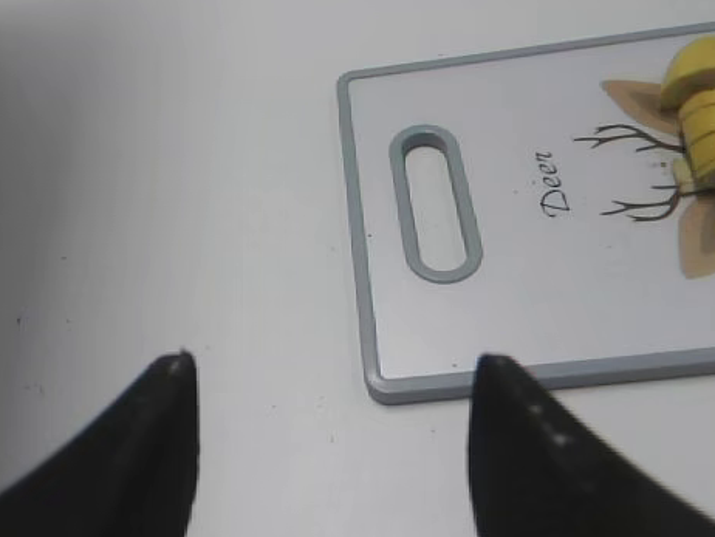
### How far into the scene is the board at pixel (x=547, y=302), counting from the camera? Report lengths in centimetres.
I'd estimate 37.4 cm.

